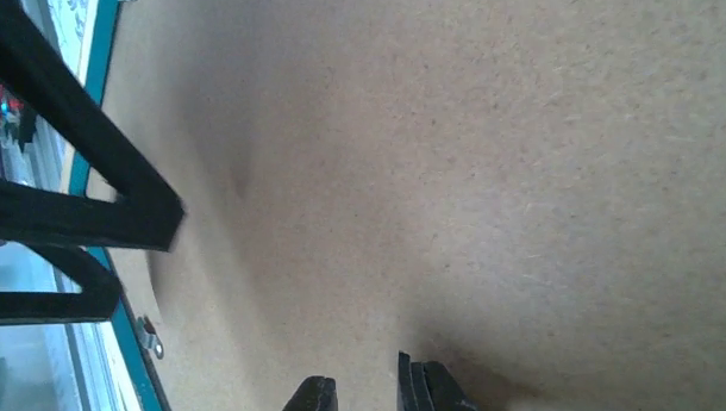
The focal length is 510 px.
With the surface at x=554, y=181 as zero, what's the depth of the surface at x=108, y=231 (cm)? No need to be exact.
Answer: About 3 cm
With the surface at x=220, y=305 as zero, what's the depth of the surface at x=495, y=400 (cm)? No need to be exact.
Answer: About -8 cm
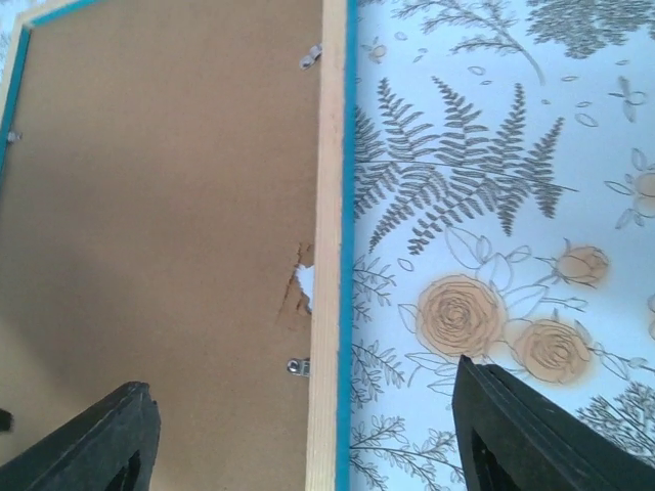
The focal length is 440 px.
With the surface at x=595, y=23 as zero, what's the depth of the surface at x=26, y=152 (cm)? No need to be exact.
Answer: About 14 cm
